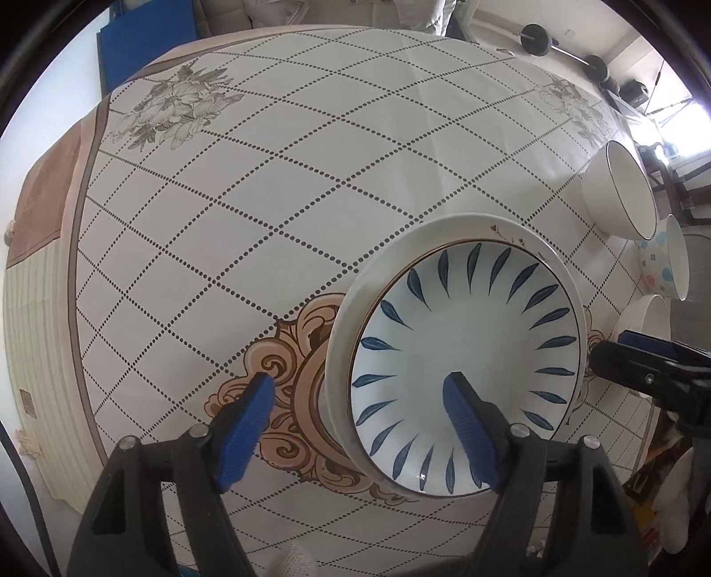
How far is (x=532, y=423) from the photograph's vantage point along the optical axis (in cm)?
17.2

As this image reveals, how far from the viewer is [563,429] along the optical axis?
20.7cm

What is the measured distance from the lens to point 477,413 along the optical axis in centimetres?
8.2

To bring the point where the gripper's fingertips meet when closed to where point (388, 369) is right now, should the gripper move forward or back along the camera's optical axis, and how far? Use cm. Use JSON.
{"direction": "forward", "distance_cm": 4.0}

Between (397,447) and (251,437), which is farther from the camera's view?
(397,447)

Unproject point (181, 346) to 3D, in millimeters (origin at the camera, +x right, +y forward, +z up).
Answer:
(-147, 190, -37)

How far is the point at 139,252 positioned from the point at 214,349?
122mm

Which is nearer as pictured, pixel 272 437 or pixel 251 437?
pixel 251 437

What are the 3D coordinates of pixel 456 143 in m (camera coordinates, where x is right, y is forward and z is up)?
(0.089, 0.204, 0.144)

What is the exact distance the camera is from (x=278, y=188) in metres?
0.20

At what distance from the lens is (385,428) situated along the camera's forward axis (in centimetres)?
16.6

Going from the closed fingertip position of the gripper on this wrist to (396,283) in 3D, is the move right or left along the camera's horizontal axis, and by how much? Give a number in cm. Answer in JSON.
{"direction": "right", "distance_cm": 2.2}

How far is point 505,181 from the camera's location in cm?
20.6

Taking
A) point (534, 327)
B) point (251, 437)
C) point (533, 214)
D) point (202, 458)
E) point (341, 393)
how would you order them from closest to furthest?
point (202, 458) < point (251, 437) < point (341, 393) < point (534, 327) < point (533, 214)

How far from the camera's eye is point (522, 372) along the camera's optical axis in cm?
18.0

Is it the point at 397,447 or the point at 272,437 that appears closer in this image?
the point at 397,447

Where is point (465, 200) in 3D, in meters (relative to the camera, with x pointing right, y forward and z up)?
(0.089, 0.203, 0.085)

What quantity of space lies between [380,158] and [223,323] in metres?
0.18

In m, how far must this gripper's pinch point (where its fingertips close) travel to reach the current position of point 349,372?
0.02

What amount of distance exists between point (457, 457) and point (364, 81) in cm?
34.0

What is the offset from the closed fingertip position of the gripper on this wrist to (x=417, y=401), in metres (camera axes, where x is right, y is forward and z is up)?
(0.041, 0.045, -0.033)

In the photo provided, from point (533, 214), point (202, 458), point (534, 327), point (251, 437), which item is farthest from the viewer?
point (533, 214)

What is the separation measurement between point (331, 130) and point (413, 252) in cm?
13.7

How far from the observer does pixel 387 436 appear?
16.6 centimetres

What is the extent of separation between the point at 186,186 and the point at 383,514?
34.9cm

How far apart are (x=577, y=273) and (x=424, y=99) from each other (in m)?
0.23

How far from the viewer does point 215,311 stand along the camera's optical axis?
0.632 ft
